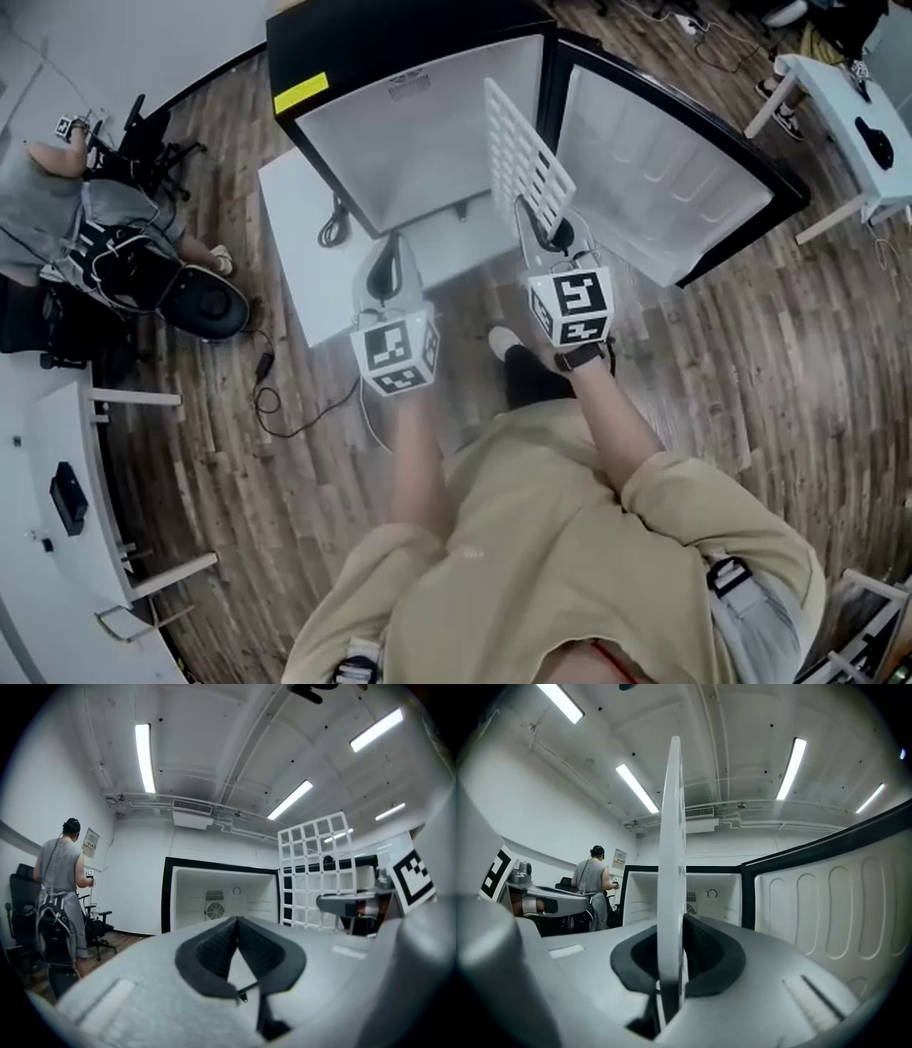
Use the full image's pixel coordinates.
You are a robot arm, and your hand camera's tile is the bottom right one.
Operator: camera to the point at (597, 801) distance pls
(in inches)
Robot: about 82.0 inches
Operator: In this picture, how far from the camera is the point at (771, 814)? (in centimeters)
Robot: about 223.4 centimeters
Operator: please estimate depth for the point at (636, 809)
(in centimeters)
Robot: about 273.3 centimeters
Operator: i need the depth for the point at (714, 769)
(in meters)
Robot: about 1.707 meters
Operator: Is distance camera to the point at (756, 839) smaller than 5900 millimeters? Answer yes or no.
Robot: yes
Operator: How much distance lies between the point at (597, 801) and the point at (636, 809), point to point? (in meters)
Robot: about 1.109 meters
